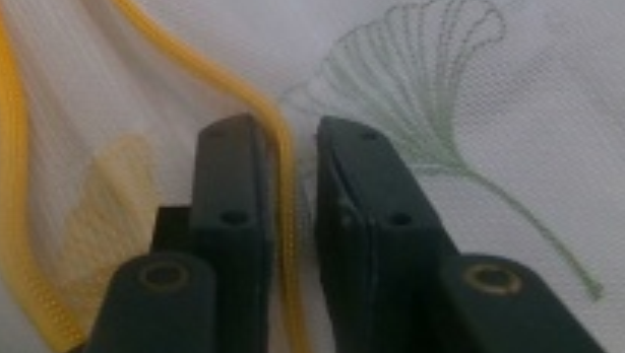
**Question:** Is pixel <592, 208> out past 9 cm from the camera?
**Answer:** Yes.

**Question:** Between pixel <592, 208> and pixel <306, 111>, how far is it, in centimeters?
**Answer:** 5.2 cm.

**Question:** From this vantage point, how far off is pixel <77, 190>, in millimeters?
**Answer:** 106 mm.

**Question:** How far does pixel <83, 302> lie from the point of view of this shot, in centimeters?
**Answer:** 9.7 cm.

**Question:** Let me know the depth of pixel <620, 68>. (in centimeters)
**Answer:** 12.7 cm.

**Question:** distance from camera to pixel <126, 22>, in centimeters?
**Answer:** 11.8 cm.

